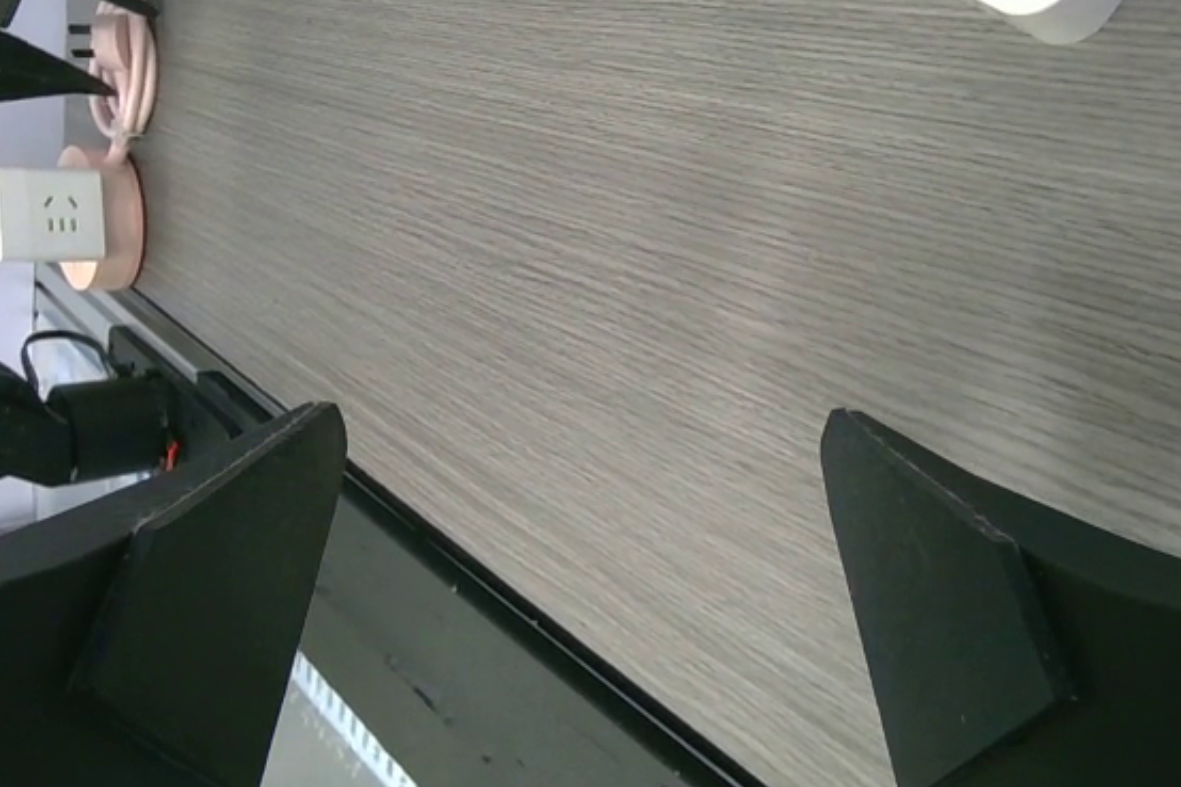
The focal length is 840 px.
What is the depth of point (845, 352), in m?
0.231
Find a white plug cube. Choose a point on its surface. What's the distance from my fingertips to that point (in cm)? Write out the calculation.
Where the fingertips would meet: at (578, 422), depth ≈ 14.9 cm
White plug cube: at (15, 214), depth ≈ 50.8 cm
Ahead = object depth − fingertip depth = 50.8 − 14.9 = 35.9 cm
Right of the fingertips ≈ -35.3 cm
Down from the fingertips ≈ -8.4 cm
Straight-line distance = √(ahead² + right² + down²) = √(35.9² + (-35.3)² + (-8.4)²) = 51.0 cm
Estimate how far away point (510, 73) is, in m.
0.313
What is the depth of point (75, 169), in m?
0.530
